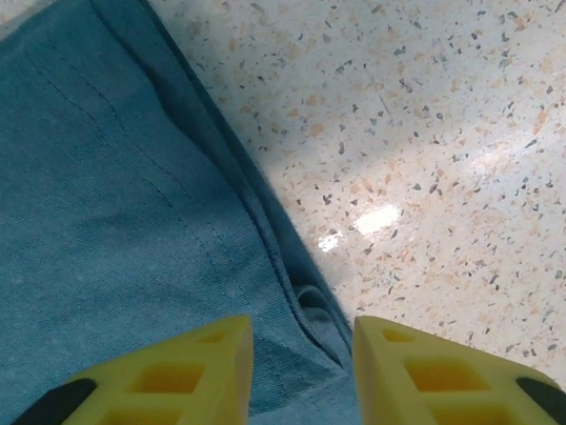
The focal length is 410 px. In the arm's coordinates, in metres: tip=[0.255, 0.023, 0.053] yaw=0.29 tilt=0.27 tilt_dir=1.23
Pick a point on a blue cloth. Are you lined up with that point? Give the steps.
Blue cloth: pixel (123, 226)
Where the gripper would land: (282, 266)
Error right in the picture ≈ -0.046 m
Error up in the picture ≈ 0.017 m
Picture right, in the arm's axes = (cos(yaw), sin(yaw)) = (cos(0.29), sin(0.29)) = (0.958, 0.286)
Picture up, in the arm's axes = (-sin(yaw), cos(yaw)) = (-0.286, 0.958)
Move = error right × picture right + error up × picture up = -0.046 × (0.958, 0.286) + 0.017 × (-0.286, 0.958) = (-0.049, 0.003) m
Goal = tip + move = (0.255, 0.023) + (-0.049, 0.003) = (0.206, 0.026) m
Length of the move = √((-0.049)² + 0.003²) = 0.049 m
Lined up (within 0.02 m)? 0.049 ≥ 0.02, so no
